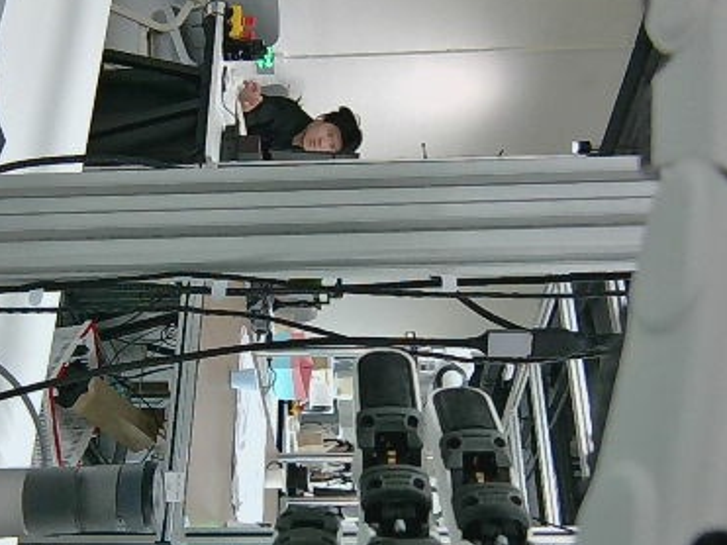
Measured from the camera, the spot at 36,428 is 119.4 cm away.
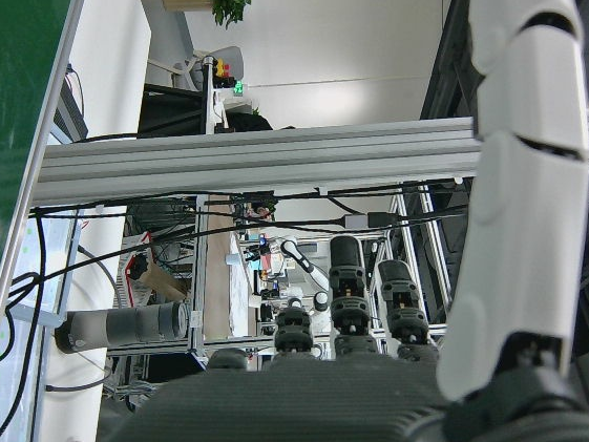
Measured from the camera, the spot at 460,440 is 7.2 cm away.
